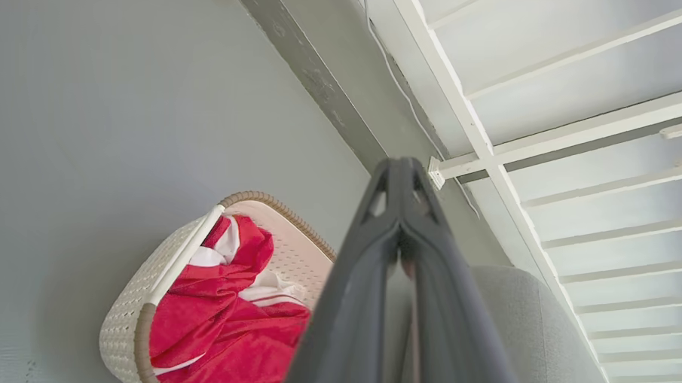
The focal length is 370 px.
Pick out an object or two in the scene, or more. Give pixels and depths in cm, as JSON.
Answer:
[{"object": "basket", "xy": [130, 311], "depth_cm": 35.0}]

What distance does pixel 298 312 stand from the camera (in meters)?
0.55

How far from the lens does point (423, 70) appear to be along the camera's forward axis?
1019mm

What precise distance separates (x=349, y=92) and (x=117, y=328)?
0.57 m

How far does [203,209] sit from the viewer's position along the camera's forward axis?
0.55 meters

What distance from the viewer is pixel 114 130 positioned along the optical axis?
47.6cm

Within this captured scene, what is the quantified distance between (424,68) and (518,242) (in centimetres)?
78.1

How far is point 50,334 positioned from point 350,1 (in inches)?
33.33

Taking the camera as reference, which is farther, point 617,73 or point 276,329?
point 617,73

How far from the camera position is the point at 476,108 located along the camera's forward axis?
107.2cm

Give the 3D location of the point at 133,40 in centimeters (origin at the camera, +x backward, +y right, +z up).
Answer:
(-51.4, -28.8, 21.0)

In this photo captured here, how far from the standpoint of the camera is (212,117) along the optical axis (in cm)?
58.8

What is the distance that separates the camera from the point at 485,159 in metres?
0.92

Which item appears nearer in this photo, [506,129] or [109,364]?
[109,364]

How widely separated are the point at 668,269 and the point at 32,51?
4.871 feet

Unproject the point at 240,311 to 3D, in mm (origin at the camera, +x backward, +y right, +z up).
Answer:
(-497, -125, -150)

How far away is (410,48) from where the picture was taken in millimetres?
989

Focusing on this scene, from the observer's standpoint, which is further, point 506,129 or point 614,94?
point 506,129
